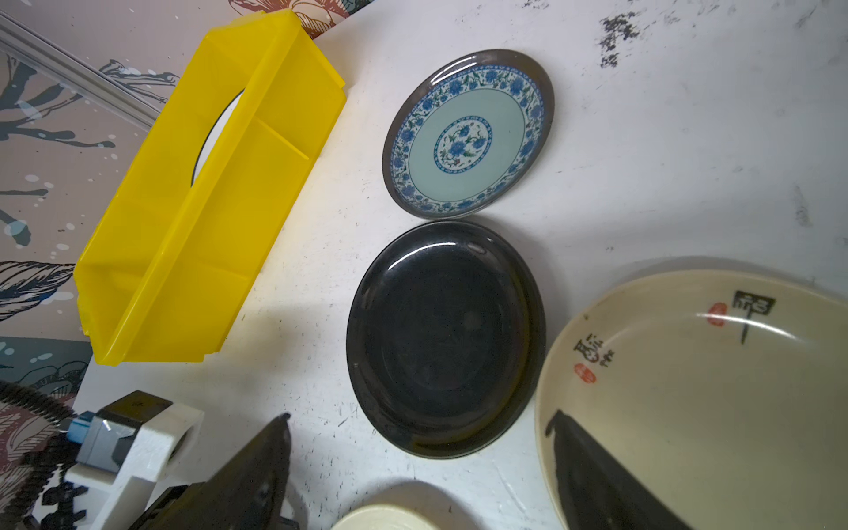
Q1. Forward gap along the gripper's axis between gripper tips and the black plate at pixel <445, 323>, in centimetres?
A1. 11.6 cm

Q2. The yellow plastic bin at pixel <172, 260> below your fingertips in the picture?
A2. no

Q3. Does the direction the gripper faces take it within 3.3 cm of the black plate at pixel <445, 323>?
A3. no

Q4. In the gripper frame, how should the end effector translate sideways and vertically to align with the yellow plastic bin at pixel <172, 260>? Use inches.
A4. 9.3 in left and 1.4 in down

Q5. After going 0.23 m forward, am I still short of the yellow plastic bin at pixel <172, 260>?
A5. no

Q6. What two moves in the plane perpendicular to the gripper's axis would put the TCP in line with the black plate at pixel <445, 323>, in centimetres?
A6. 1.6 cm right and 4.8 cm down

